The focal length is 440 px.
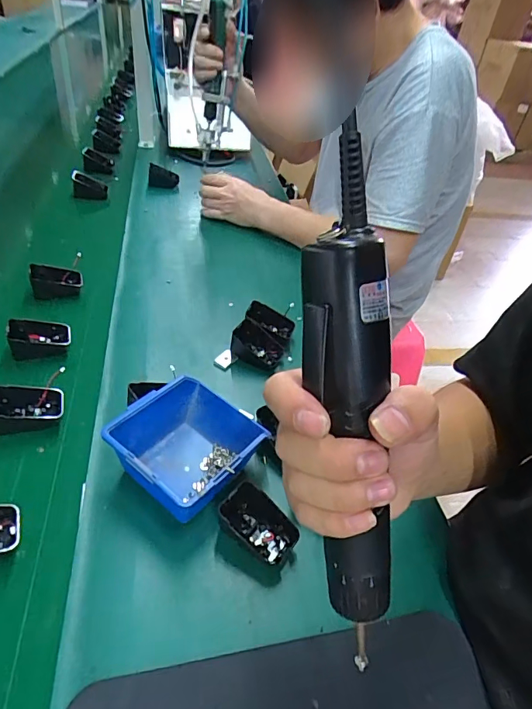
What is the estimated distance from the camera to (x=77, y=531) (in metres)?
0.406

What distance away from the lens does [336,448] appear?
19.4 centimetres

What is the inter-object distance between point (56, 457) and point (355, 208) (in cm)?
38.9

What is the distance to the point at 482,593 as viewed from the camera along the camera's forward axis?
0.341m

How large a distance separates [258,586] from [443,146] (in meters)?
0.668

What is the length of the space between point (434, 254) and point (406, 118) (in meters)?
0.319

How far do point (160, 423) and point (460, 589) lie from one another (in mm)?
312

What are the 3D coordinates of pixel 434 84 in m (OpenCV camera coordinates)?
(0.244, -0.390, 0.637)

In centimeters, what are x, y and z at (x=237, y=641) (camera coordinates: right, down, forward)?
(-2.2, 21.9, 33.6)

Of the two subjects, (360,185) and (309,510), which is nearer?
(360,185)

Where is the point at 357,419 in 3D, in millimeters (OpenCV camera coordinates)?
(41, 29, 199)

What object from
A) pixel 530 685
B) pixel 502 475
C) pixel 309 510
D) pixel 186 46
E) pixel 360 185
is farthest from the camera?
pixel 186 46

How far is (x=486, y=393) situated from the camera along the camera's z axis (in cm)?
36.7

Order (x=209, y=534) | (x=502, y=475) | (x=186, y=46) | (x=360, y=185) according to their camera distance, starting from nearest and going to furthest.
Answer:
(x=360, y=185) → (x=502, y=475) → (x=209, y=534) → (x=186, y=46)

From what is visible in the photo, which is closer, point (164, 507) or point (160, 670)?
point (160, 670)

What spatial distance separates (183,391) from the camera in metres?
0.461

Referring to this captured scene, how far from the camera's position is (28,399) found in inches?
18.54

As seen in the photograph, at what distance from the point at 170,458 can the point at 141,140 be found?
0.973 metres

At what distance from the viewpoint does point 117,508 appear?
1.336 ft

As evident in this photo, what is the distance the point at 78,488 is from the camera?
0.438m

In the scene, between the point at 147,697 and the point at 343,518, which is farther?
the point at 147,697

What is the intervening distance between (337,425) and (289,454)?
0.088 feet

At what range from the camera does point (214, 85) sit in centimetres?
84.2
